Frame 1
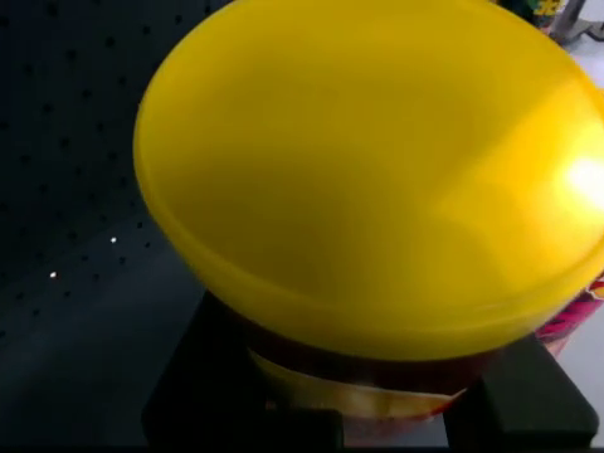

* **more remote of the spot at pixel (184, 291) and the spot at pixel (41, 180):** the spot at pixel (184, 291)
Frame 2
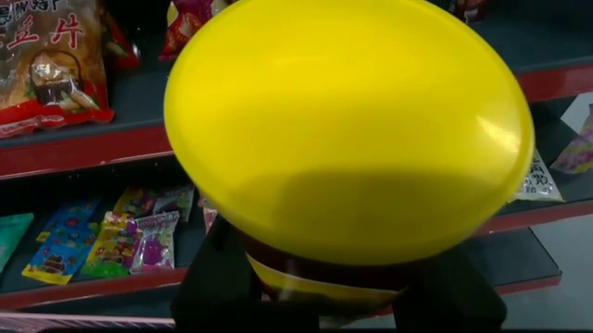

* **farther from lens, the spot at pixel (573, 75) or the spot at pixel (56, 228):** the spot at pixel (56, 228)
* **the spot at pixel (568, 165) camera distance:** 30.6 inches
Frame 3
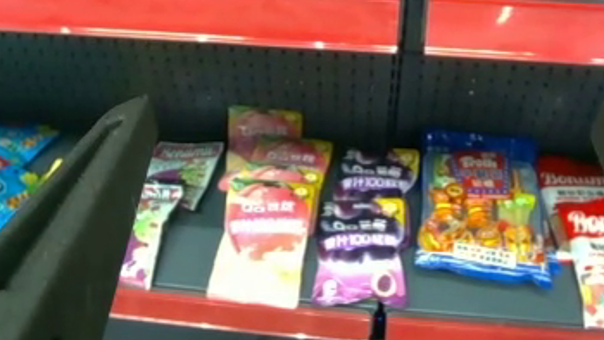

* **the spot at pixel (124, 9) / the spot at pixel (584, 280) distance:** 22.7 inches
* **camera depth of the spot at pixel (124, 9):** 15.8 inches
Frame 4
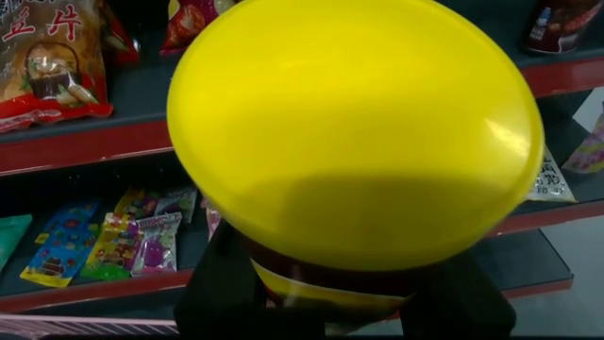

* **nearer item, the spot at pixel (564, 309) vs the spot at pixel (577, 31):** the spot at pixel (577, 31)
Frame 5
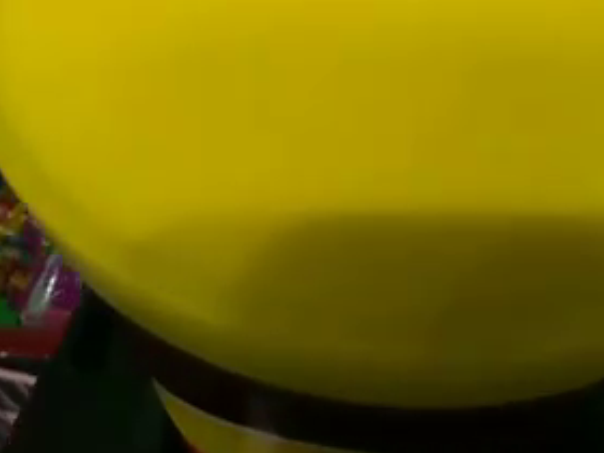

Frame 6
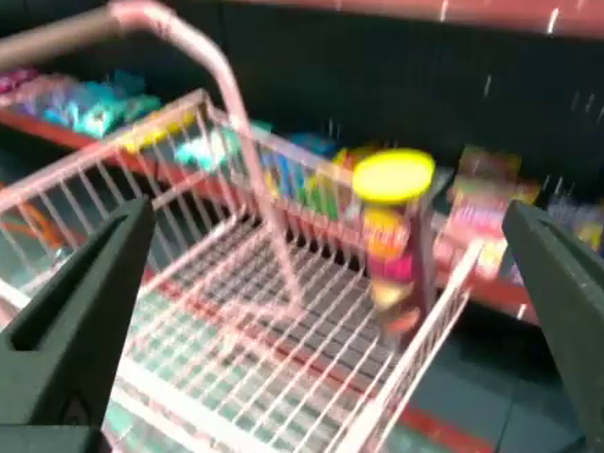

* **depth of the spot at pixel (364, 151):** 38.6 inches
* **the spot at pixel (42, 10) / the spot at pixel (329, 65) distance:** 40.2 inches
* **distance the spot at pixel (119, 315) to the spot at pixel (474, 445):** 37.0 inches
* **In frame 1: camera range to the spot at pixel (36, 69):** 10.2 inches
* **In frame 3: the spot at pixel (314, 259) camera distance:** 27.3 inches
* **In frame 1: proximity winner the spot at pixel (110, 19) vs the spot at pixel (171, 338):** the spot at pixel (110, 19)
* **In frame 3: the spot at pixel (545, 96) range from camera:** 29.5 inches
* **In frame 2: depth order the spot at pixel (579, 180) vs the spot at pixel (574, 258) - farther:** the spot at pixel (574, 258)
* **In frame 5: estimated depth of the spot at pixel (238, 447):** 2.6 inches
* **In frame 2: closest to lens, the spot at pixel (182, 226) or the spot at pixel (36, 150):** the spot at pixel (36, 150)
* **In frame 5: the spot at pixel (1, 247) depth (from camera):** 34.7 inches
